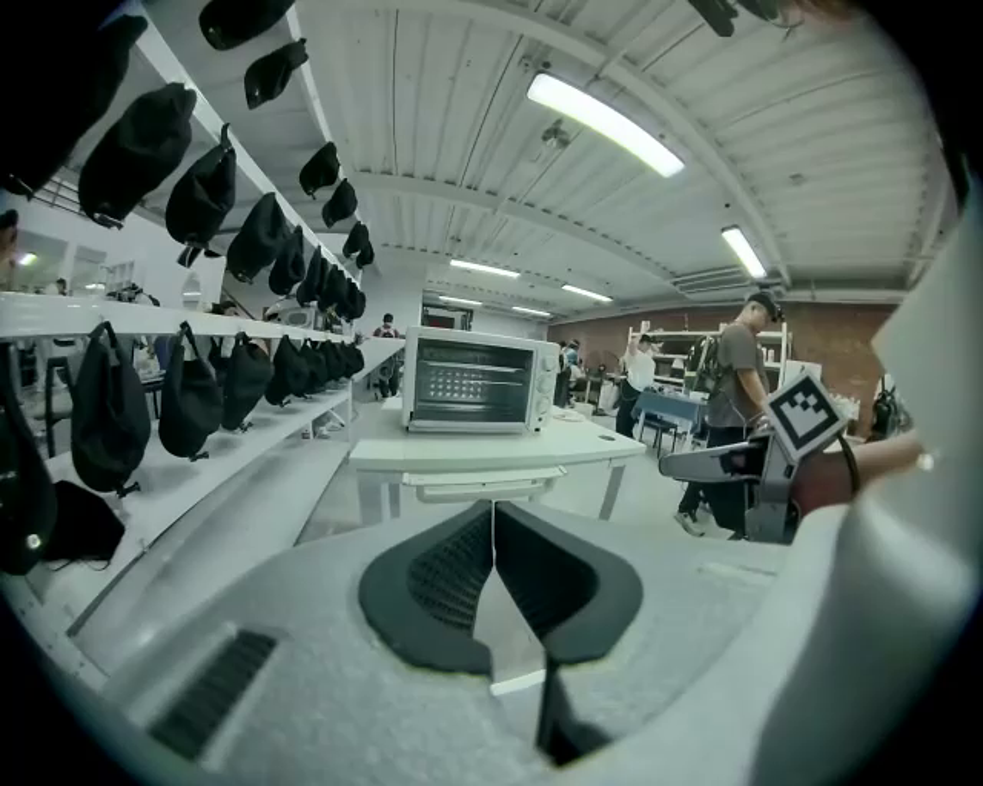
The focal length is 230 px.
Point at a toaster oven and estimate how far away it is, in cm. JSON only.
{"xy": [476, 381], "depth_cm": 62.7}
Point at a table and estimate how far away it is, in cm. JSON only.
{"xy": [507, 453], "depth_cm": 50.6}
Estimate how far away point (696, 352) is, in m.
1.379
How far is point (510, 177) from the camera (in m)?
1.901
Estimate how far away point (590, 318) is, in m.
5.050
